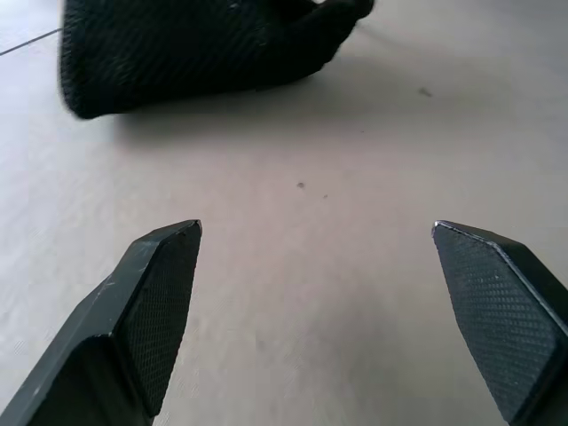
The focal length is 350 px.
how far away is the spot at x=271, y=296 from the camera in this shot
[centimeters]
13.0
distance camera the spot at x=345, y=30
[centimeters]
18.7
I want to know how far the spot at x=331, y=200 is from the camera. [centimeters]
15.8
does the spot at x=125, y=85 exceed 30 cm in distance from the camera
No
